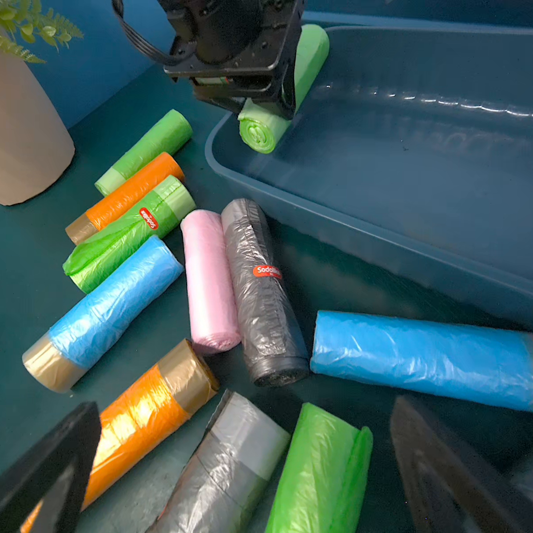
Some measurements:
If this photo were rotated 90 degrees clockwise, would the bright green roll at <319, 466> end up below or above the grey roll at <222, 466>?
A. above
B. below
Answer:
B. below
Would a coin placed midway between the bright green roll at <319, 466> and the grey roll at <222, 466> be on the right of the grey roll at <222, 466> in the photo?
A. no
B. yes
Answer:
B. yes
